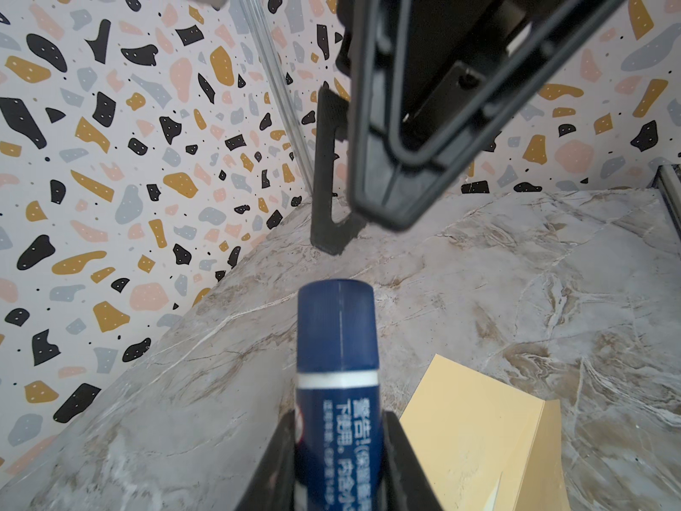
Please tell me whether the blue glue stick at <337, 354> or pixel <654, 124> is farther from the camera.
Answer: pixel <654, 124>
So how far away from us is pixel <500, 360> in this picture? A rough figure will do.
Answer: 307 millimeters
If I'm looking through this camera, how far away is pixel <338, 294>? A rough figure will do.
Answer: 82 millimeters
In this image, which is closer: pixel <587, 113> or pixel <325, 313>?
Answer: pixel <325, 313>
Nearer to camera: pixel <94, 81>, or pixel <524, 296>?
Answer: pixel <524, 296>
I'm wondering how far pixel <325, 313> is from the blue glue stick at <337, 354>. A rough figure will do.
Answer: 11 millimeters
